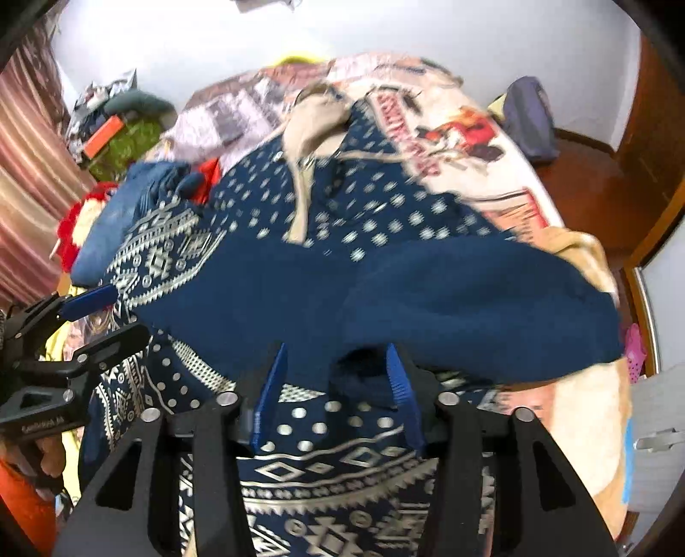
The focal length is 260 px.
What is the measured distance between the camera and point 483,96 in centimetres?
98.3

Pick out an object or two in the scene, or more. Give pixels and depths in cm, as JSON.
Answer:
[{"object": "bag", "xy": [531, 115], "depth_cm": 79.9}]

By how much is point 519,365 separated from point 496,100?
1472 millimetres

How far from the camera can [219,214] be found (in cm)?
31.5

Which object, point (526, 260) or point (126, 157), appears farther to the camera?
point (126, 157)

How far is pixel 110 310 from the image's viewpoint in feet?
0.746

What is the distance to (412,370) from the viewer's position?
0.093 m

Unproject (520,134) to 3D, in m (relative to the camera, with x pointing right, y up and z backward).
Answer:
(0.885, 0.709, -0.873)

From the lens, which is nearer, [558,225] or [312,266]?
[312,266]

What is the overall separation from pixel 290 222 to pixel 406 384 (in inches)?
9.15

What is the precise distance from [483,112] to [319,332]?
0.544m

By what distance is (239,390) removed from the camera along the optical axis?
8.0 cm

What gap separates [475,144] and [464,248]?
306 millimetres

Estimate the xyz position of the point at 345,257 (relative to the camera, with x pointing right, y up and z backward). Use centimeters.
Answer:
(1.0, 2.5, -25.2)

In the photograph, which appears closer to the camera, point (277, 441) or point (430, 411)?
point (430, 411)

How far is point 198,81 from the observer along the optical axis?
1.058 meters

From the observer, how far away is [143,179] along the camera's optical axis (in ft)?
1.192

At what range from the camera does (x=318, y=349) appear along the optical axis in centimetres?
19.7
